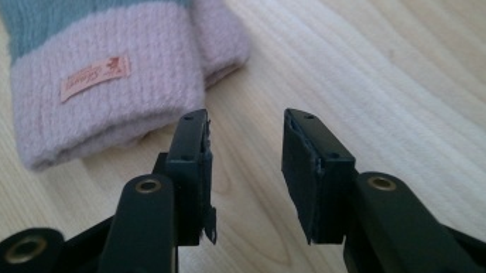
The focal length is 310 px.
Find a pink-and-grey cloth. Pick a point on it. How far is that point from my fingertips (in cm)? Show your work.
Where the fingertips would meet: pixel (244, 130), depth: about 11.2 cm
Pink-and-grey cloth: pixel (127, 34), depth: about 12.5 cm
Ahead = object depth - fingertip depth = 12.5 - 11.2 = 1.3 cm
Right of the fingertips: about -4.6 cm
Down from the fingertips: about -3.8 cm
Straight-line distance = sqrt(ahead^2 + right^2 + down^2) = sqrt(1.3^2 + (-4.6)^2 + (-3.8)^2) = 6.1 cm
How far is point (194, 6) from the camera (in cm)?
15.3
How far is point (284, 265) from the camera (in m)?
0.13
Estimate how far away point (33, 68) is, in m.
0.13
